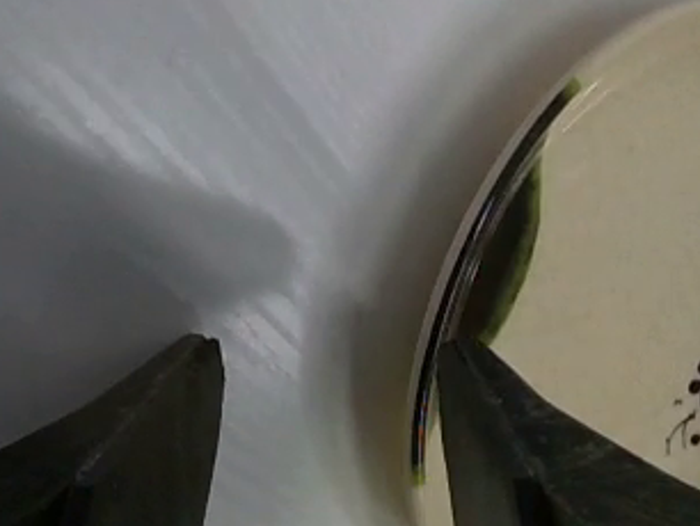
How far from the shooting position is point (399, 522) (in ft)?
0.631

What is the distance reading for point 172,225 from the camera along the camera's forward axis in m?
0.139

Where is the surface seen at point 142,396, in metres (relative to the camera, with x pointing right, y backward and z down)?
(-0.026, -0.113, 0.017)

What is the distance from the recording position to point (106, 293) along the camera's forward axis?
0.136 m

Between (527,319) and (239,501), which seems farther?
(527,319)

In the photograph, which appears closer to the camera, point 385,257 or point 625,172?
point 385,257

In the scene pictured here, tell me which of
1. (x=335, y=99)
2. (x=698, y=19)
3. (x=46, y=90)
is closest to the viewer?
(x=46, y=90)

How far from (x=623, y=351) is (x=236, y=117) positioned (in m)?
0.128

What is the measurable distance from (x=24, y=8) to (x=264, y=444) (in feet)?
0.281

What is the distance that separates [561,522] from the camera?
0.070m

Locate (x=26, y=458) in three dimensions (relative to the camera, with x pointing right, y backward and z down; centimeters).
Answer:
(-3.3, -9.2, 2.0)

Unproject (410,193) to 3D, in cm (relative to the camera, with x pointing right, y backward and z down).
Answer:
(1.1, -16.8, -1.3)

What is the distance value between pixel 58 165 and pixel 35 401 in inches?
1.40

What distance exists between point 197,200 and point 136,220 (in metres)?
0.011

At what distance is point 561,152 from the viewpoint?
18.7 centimetres

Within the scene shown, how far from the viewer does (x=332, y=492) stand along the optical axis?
17.7 cm

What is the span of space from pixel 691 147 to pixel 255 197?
12.1 cm

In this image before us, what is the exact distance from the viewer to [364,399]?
0.576ft

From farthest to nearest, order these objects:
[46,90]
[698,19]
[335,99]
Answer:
[698,19]
[335,99]
[46,90]

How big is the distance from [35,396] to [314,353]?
0.168 feet

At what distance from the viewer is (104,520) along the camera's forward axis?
0.091 meters

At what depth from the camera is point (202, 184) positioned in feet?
0.462

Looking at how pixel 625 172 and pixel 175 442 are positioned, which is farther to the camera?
pixel 625 172
